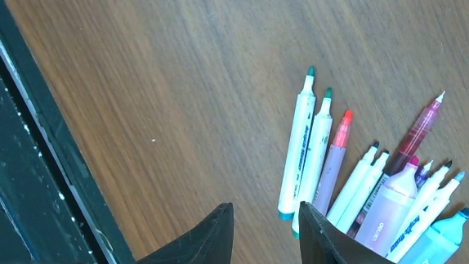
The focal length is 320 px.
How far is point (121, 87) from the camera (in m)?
0.255
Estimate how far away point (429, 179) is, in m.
0.217
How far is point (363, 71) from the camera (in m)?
0.217
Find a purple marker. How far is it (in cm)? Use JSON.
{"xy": [337, 151], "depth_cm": 22.2}
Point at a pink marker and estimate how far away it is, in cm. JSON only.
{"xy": [393, 203], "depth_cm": 20.8}
